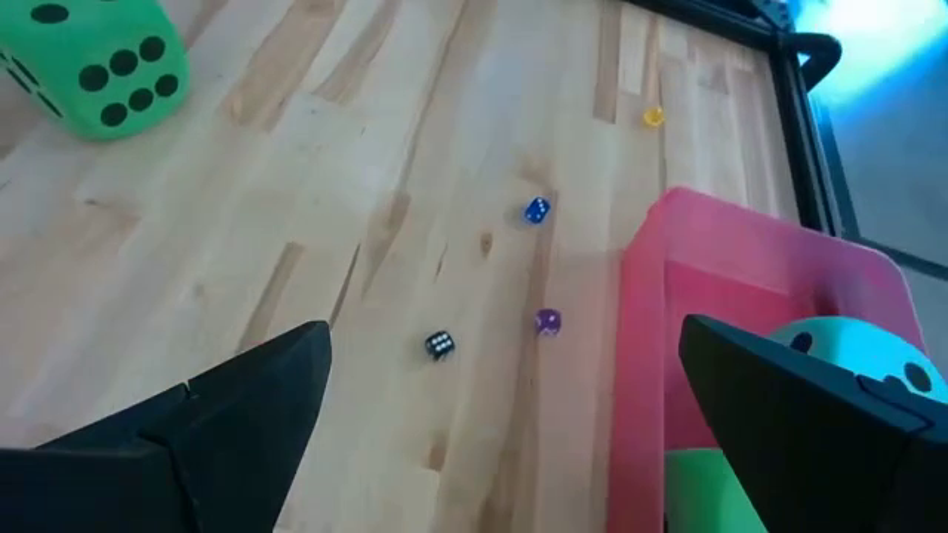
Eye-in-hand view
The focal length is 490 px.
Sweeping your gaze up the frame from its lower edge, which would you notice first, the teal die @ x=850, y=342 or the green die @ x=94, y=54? The teal die.
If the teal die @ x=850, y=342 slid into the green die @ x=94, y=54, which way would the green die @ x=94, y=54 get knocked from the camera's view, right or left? Left.
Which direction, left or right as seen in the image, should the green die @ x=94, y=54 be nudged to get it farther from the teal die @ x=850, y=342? Left.
